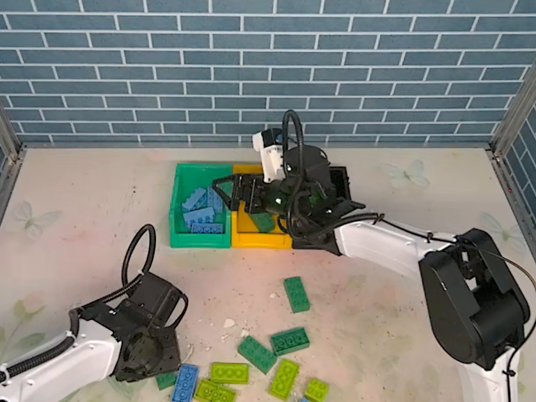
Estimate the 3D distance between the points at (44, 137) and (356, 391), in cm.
91.7
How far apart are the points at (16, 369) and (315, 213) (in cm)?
46.3
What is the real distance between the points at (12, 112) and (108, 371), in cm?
80.4
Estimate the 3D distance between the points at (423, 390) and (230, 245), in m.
0.431
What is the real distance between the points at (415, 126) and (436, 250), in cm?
71.9
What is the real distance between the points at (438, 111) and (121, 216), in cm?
77.0
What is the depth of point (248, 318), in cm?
95.5
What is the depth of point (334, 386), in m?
0.878
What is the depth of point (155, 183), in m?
1.181
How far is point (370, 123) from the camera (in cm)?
122.5
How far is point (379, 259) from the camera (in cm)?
66.5
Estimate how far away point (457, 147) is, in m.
1.270
